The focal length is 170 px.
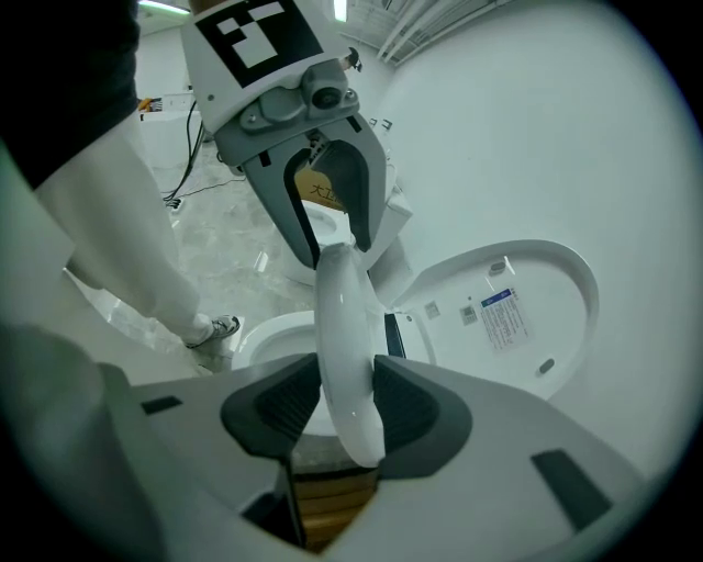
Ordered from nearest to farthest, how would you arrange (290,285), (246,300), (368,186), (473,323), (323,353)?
(323,353)
(368,186)
(473,323)
(246,300)
(290,285)

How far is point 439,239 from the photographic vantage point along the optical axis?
0.693 meters

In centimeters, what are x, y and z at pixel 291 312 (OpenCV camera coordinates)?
(-33.6, 22.1, 93.0)

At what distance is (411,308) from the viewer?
21.45 inches

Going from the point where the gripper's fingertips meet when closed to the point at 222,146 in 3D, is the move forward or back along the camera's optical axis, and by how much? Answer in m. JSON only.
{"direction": "back", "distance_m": 0.033}

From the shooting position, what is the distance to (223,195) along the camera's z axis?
47.72 inches

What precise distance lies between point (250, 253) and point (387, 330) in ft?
3.277

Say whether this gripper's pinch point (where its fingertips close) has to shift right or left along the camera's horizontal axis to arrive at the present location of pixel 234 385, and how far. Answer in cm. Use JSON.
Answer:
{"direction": "left", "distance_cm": 4.0}

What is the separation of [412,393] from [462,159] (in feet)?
3.228

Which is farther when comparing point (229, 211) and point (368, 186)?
point (229, 211)

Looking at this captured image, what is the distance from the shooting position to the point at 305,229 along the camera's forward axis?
0.118 metres

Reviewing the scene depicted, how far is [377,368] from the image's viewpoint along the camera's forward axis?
9.3cm

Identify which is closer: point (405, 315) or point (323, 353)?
point (323, 353)

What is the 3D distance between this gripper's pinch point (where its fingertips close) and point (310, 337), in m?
0.524

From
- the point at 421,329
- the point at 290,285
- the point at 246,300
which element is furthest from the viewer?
the point at 290,285

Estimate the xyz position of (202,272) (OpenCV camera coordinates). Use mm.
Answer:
(-877, -12, 804)

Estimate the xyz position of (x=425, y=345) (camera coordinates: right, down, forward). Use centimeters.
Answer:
(24.3, 22.3, 47.3)

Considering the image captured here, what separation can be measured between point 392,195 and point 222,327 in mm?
947

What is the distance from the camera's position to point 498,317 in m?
0.325

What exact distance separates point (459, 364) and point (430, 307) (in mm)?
191

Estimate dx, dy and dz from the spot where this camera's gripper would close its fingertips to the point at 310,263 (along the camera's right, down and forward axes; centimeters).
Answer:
(-2.4, -6.2, 2.5)

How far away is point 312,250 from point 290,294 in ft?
3.074

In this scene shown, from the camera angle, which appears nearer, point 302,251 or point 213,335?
point 302,251

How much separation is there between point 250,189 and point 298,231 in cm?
180.6

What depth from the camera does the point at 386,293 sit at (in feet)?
3.307

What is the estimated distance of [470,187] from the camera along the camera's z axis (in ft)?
1.863

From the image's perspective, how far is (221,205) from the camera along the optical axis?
1142 mm
